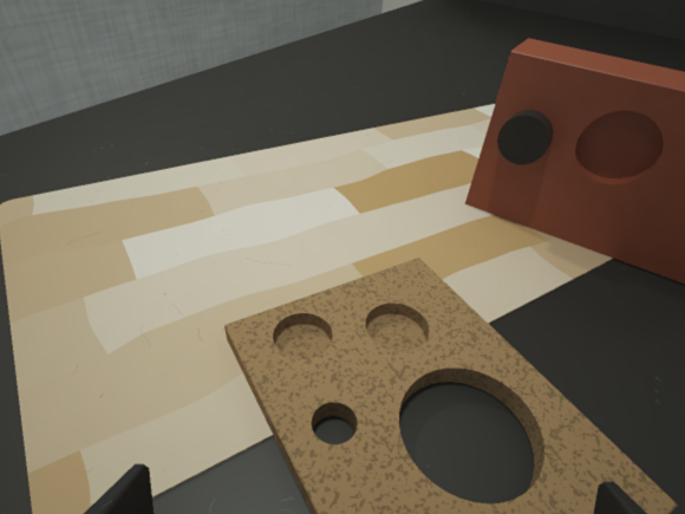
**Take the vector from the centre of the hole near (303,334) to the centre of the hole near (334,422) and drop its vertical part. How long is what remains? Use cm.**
4.0

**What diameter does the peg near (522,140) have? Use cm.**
2.6

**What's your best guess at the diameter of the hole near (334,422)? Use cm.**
1.6

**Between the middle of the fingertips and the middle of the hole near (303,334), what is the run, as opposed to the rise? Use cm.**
8.1

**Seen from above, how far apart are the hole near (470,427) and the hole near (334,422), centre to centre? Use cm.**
4.8

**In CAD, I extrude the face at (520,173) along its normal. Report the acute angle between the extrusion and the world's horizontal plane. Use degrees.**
0

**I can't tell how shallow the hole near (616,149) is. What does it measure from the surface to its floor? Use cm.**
0.8

